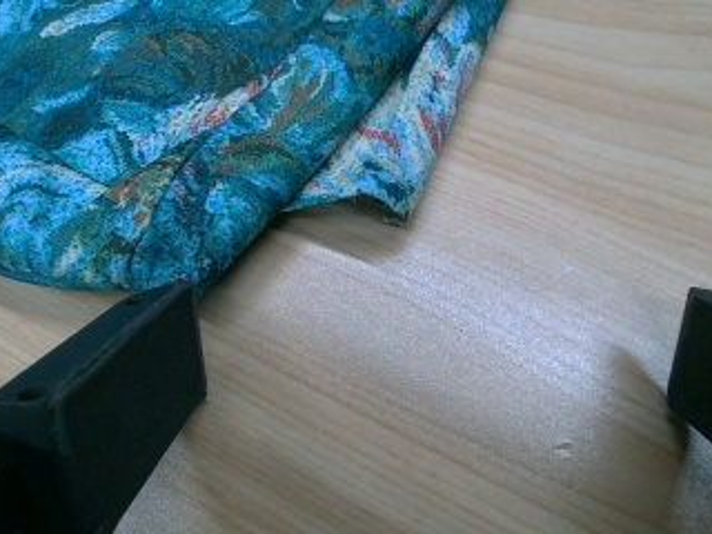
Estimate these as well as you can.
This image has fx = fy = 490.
### The point at (x=579, y=492) closer than 20 centimetres to the lens?
A) Yes
B) No
A

### what's the real distance the point at (x=690, y=506) to the point at (x=426, y=72)
A) 11.2 centimetres
B) 46.9 centimetres
C) 22.9 centimetres
A

### Of the two, the point at (x=285, y=41) and the point at (x=81, y=350), which is closest to the camera?
A) the point at (x=81, y=350)
B) the point at (x=285, y=41)
A

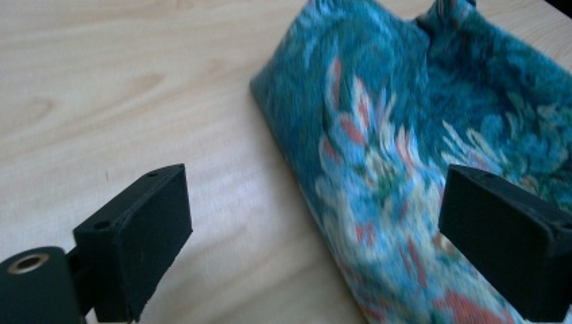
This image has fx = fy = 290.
### The point at (x=316, y=157) closer than 20 centimetres to the lens?
A) No
B) Yes
B

### what's the real distance the point at (x=499, y=19) to the point at (x=316, y=157)
A) 17.3 centimetres
B) 31.2 centimetres
B

### Of the two, the point at (x=371, y=232) and the point at (x=84, y=96), which is closest to the camera?
A) the point at (x=84, y=96)
B) the point at (x=371, y=232)
B

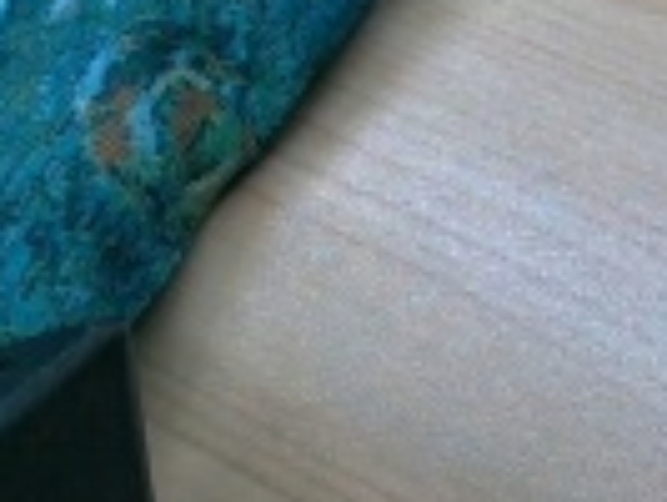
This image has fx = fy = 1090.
### The point at (x=92, y=449) closer than 10 centimetres to the lens?
A) Yes
B) No
A

### what's the real distance the point at (x=368, y=163) to the point at (x=468, y=414)
A) 5.7 centimetres
B) 3.0 centimetres
B

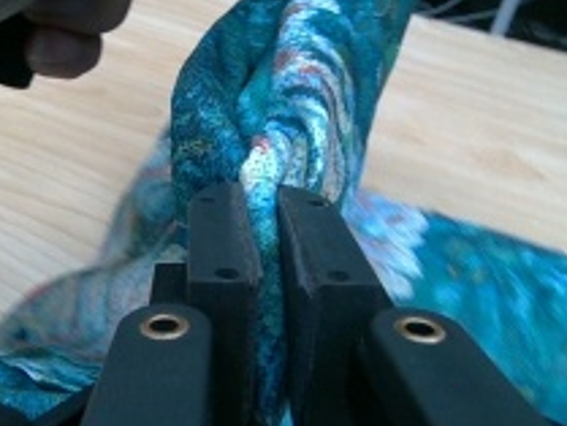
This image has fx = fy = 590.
### The point at (x=348, y=375) closer than 3 centimetres to the lens?
A) No
B) Yes
A

### what's the real distance the point at (x=505, y=44) to the point at (x=61, y=213)
A) 105.5 centimetres
B) 36.5 centimetres
C) 62.0 centimetres
B

